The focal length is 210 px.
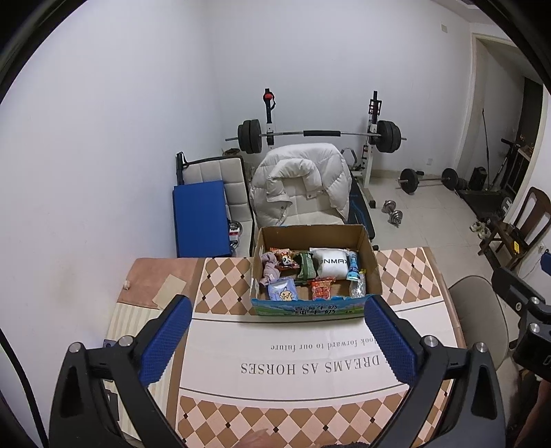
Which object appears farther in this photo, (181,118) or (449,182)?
(449,182)

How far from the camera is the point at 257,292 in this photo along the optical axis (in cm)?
58.2

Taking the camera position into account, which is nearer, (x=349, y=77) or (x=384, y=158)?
(x=349, y=77)

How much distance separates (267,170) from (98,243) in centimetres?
88.2

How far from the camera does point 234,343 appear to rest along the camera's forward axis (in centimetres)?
51.9

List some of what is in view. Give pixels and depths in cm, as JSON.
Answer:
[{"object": "cardboard box", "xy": [374, 272], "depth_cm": 54.4}, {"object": "barbell rack", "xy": [317, 134], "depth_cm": 170.2}, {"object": "blue mat", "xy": [201, 217], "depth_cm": 110.2}, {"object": "white pillow pack", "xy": [332, 264], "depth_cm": 60.3}, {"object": "blue tube", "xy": [353, 267], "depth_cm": 58.5}, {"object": "table", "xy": [310, 348], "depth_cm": 49.4}]

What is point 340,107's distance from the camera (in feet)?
5.819

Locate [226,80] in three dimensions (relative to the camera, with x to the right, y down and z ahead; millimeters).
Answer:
(-480, -1456, 1597)

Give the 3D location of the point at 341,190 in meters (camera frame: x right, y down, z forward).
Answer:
(0.374, -0.245, 1.165)

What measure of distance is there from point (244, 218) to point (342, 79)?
163.9 centimetres

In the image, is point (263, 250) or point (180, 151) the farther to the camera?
point (180, 151)

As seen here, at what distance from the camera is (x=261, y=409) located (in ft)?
1.250

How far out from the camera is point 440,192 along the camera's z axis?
6.780 feet

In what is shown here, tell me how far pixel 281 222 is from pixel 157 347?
118.6 centimetres

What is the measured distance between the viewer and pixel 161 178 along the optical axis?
0.954m

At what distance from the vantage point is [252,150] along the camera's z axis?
173.7cm

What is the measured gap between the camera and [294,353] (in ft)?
1.600

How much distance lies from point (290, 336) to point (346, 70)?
7.108 ft
